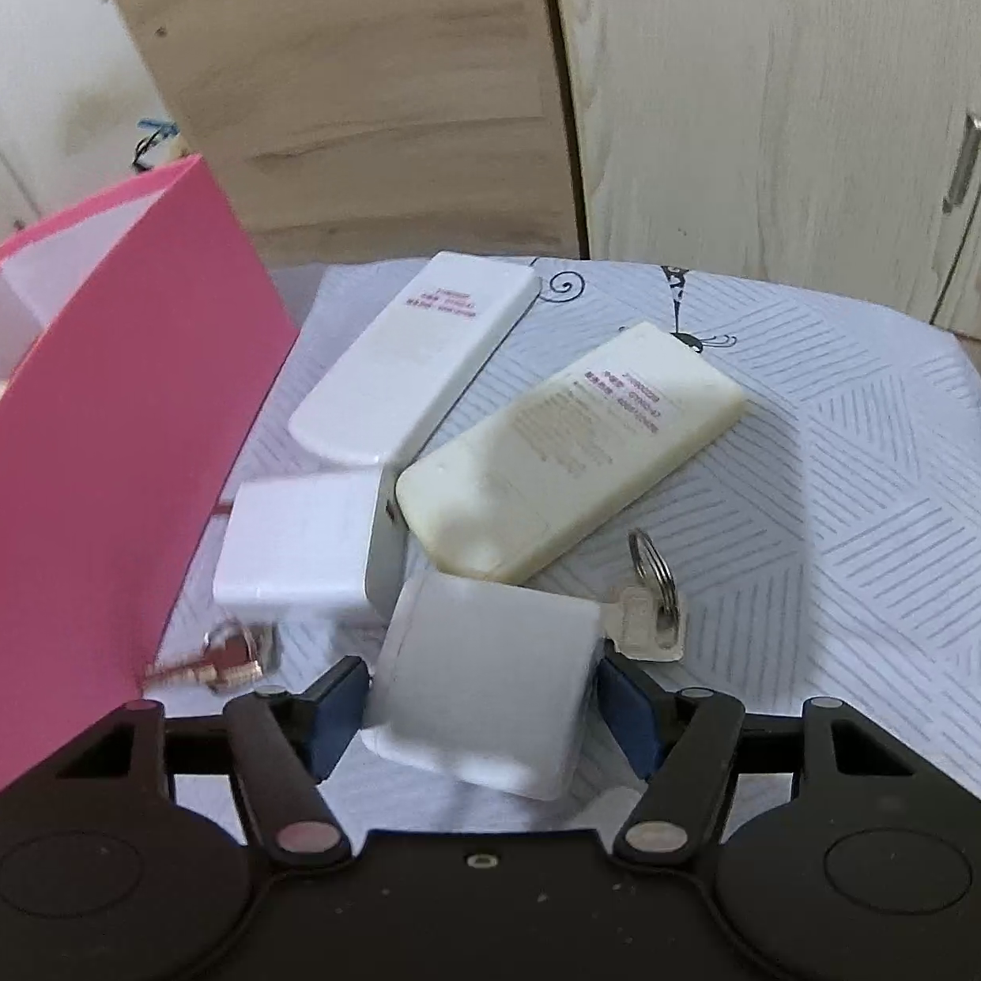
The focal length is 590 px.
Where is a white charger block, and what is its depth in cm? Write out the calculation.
Pixel: (489, 692)
Endpoints: (460, 780), (504, 585)
Size in pixels = sqrt((504 - 460)^2 + (780 - 585)^2) = 200 px
Actual size ≈ 4.7 cm
Distance from the camera = focal length * actual size / size in pixels = 590 * 4.7 / 200 = 13.9 cm
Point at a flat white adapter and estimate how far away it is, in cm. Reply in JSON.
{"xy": [303, 541], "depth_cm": 18.3}
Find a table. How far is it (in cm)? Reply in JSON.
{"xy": [845, 462], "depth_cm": 18.7}
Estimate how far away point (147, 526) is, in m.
0.197
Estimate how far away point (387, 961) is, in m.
0.041
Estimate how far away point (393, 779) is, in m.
0.167
